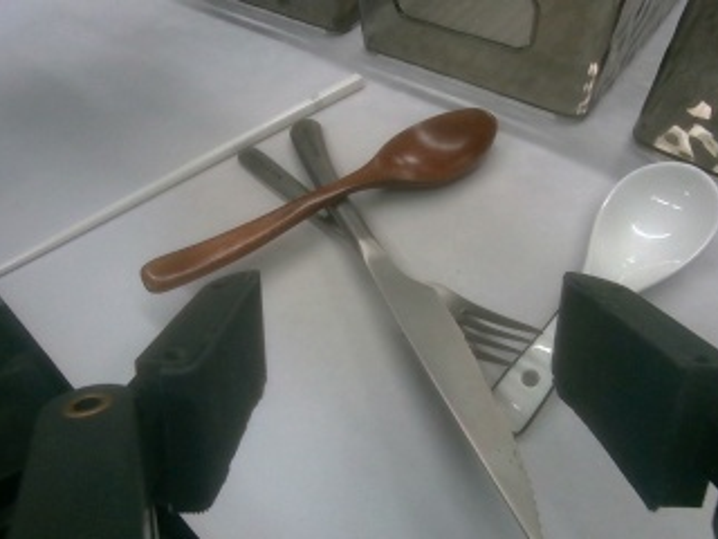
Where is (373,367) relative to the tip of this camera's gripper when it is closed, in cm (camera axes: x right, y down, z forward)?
(-0.4, 3.2, 8.2)

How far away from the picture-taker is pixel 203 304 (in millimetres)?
87

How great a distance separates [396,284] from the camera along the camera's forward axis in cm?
19.7

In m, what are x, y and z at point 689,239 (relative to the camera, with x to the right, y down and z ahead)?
(0.132, -0.012, 0.192)

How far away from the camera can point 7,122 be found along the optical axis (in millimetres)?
324

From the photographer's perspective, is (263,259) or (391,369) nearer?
(391,369)

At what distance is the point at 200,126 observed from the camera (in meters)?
0.29

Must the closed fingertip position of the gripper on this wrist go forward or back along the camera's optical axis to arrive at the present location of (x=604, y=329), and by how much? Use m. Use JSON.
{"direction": "back", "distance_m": 0.028}

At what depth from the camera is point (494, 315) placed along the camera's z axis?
0.20m

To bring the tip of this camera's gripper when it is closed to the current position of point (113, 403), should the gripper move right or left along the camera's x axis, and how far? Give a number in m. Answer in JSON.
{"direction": "left", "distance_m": 0.044}

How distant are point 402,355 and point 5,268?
20.9 cm

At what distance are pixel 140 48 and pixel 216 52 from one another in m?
0.06

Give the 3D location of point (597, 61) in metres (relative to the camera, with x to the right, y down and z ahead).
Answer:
(0.114, -0.099, 0.230)

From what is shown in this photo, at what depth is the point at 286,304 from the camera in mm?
217

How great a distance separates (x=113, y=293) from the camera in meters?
0.23

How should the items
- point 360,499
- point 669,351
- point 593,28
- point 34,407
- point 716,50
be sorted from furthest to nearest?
point 34,407, point 593,28, point 716,50, point 360,499, point 669,351

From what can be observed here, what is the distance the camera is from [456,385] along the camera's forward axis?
165mm

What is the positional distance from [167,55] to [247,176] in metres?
0.15

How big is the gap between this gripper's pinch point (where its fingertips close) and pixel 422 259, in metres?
0.11

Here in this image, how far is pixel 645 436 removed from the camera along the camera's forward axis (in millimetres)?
75

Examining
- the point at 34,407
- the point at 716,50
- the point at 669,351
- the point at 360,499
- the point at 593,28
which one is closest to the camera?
the point at 669,351

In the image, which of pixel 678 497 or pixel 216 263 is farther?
pixel 216 263

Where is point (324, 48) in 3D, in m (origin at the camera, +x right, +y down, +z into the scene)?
(-0.023, -0.147, 0.325)

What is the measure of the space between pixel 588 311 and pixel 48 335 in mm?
230

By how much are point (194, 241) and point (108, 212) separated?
5.8 centimetres

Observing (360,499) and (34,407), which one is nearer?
(360,499)

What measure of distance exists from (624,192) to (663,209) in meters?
0.02
